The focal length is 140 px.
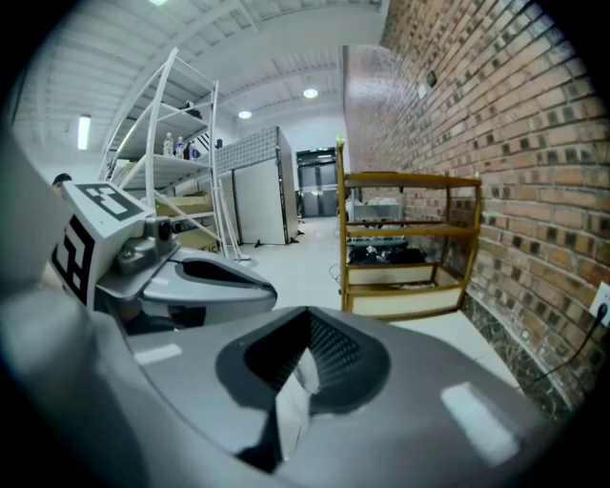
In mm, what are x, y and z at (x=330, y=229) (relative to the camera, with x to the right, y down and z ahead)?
(524, -262, 3156)

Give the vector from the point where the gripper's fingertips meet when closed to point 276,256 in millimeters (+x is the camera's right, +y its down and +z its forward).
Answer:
(-344, 134, 1580)

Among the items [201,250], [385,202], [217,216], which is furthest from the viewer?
[385,202]

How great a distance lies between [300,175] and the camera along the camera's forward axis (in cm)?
522.5

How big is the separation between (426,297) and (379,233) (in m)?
0.405

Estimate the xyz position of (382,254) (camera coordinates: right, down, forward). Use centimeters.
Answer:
(71.2, 12.1, 125.8)

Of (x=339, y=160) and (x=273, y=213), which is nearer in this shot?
(x=339, y=160)

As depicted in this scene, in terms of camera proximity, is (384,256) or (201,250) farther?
(384,256)

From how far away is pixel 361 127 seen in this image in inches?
97.31

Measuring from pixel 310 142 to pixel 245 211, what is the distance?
12.911 feet

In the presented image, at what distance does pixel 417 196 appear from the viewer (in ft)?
3.322

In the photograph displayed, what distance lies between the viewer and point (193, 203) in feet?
3.087

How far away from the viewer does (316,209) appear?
5.442 meters

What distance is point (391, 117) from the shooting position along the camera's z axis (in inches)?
46.01

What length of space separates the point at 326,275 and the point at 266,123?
241.87 inches

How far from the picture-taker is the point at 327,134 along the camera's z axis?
14.176 feet

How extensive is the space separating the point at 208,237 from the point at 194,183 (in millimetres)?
2200

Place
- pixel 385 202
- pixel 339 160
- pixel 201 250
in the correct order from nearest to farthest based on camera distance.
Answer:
1. pixel 339 160
2. pixel 201 250
3. pixel 385 202

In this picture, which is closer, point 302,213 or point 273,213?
point 273,213

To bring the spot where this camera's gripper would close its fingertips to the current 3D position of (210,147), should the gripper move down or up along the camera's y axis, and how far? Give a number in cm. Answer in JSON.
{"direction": "up", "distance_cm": 85.0}

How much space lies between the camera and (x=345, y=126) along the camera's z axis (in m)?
4.102

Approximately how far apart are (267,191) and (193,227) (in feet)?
4.048

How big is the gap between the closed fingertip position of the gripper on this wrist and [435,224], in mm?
941

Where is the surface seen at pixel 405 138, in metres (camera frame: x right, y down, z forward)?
(0.924, -0.957, 1.024)

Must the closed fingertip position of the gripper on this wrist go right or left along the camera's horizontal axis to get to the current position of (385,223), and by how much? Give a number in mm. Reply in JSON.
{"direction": "right", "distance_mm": 451}

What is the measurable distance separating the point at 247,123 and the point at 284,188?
17.302 ft

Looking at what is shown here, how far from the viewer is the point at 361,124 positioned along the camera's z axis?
2435 millimetres
